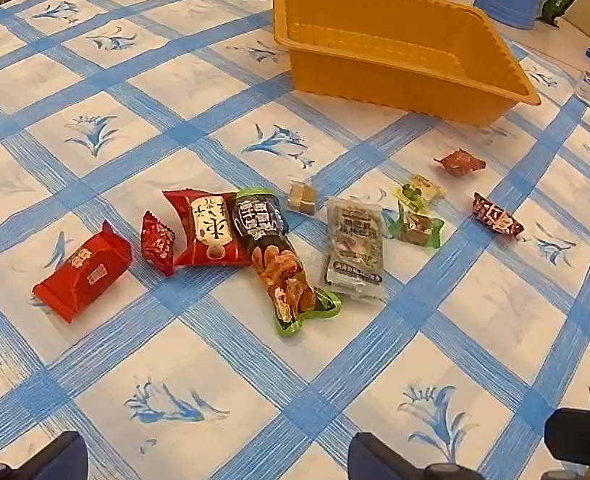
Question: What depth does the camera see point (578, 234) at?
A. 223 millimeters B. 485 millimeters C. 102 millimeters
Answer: B. 485 millimeters

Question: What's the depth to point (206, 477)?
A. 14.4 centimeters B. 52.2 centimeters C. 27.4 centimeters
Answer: C. 27.4 centimeters

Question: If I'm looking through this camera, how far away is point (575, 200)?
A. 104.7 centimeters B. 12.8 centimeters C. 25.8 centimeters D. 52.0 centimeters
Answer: D. 52.0 centimeters

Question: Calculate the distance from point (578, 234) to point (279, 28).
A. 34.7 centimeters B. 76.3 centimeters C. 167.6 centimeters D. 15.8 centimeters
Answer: A. 34.7 centimeters

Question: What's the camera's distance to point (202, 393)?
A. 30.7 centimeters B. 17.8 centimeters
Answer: A. 30.7 centimeters

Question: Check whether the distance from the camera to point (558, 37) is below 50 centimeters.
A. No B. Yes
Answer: A. No

